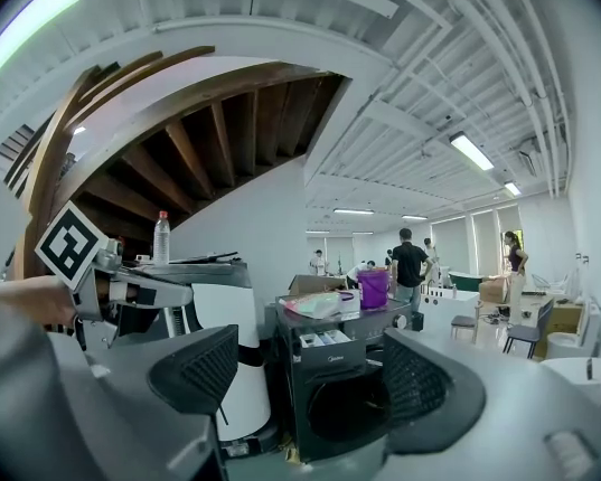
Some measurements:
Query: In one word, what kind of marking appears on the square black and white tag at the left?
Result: Fiducial
Query: Which has the larger depth value, the washing machine at column 339, row 396 or the spot at column 169, row 203?
Result: The spot at column 169, row 203.
Query: As seen in the photo, which lies farther from the camera: the spot at column 199, row 329 or the spot at column 362, row 110?
Result: The spot at column 362, row 110.
Query: depth of the spot at column 321, row 338
Result: 0.55 m.
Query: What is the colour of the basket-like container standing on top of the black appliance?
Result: Purple
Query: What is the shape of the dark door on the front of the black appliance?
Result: Round
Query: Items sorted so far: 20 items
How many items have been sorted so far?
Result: So far, 20 items have been sorted.
